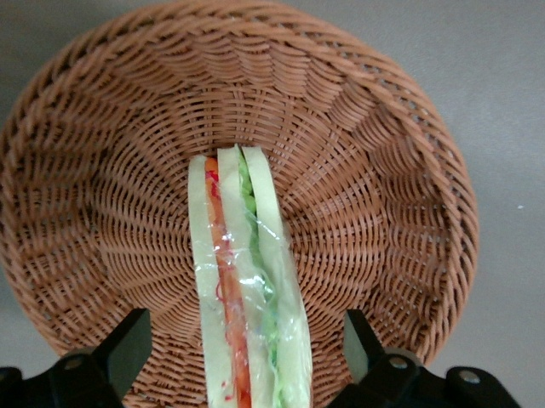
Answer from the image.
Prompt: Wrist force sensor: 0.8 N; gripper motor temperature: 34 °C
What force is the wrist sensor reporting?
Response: 0.8 N

Prompt: 12cm: is the sandwich located at (242, 289) farther than that from the camera? Answer yes or no.
Response: yes

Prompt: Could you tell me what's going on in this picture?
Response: A plastic-wrapped sandwich lies in a round reddish-brown wicker basket on a grey surface, with two dark gripper fingers at the bottom of the view.

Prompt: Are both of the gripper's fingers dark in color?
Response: Yes, both gripper fingers are dark.

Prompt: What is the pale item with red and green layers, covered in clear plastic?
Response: a wrapped sandwich

Prompt: Find the distance between the basket located at (375, 169) and the camera.
Response: 21.6cm

